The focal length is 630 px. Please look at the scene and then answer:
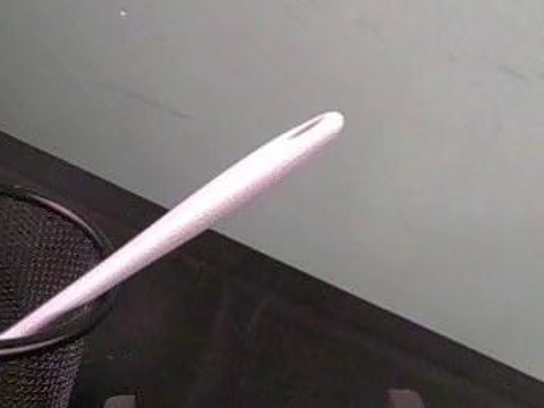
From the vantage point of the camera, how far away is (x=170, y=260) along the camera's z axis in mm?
396

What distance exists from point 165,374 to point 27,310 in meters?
0.10

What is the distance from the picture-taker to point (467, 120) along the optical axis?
68.1 centimetres

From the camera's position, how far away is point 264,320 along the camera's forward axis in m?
0.38

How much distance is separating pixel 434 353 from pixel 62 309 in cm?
28.9

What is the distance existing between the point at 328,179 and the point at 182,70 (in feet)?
0.70

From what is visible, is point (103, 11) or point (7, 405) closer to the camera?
point (7, 405)

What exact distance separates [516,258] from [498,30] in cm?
25.6

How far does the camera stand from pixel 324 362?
370 mm

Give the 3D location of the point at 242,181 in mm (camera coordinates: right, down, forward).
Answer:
(-9, -7, 176)

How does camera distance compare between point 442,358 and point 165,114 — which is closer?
point 442,358

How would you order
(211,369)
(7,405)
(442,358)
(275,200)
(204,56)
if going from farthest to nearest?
(275,200) → (204,56) → (442,358) → (211,369) → (7,405)

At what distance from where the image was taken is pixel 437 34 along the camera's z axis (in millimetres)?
653

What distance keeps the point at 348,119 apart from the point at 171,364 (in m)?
0.44

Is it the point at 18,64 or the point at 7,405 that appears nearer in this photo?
the point at 7,405

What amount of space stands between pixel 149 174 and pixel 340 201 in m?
0.24

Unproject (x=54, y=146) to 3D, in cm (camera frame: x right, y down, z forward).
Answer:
(-29.1, -7.7, 81.0)

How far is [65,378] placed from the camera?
0.20 m

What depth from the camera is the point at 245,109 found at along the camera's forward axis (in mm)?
731

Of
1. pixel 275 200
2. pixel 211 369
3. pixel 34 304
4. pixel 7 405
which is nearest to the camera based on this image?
pixel 7 405

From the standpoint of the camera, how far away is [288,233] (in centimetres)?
78.2

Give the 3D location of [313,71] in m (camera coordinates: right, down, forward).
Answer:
(0.046, -0.147, 0.696)

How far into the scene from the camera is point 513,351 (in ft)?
2.55
